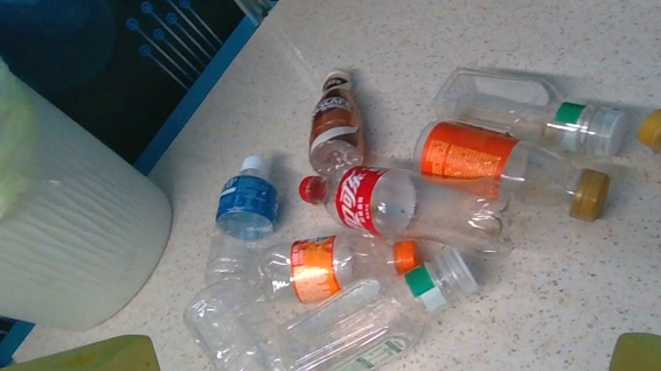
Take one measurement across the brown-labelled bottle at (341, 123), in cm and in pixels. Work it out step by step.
True size ≈ 5.5 cm
Opposite edges: (311, 123), (362, 123)
Size in pixels = 362 - 311 = 51 px
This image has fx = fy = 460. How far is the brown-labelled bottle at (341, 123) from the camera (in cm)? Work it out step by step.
Distance from the camera = focal length × true size / size in pixels = 460 × 5.5 / 51 = 49.6 cm
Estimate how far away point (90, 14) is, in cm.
67.0
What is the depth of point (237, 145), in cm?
63.9
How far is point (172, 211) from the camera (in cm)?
62.1
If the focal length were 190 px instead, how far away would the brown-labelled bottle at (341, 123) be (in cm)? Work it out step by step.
Distance from the camera = focal length × true size / size in pixels = 190 × 5.5 / 51 = 20.5 cm
